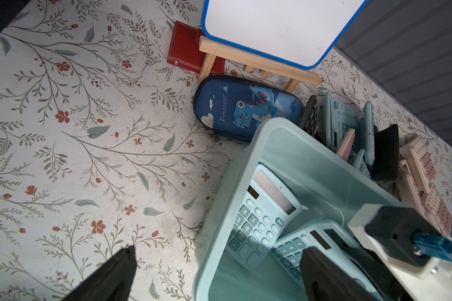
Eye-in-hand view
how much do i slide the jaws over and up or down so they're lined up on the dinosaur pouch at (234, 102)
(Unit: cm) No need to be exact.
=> right 3; up 3
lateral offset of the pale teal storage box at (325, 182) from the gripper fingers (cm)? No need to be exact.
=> right 17
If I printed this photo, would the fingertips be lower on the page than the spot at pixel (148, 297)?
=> Nope
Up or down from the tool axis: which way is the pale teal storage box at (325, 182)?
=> down
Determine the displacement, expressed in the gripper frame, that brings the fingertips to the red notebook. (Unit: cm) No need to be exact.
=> left 5; up 10; forward 30
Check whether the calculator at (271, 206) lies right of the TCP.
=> Yep
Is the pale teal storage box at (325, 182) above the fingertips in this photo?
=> Yep
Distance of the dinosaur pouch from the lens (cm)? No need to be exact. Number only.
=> 32
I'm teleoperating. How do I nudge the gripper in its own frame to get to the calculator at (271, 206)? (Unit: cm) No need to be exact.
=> right 10; down 13; forward 18
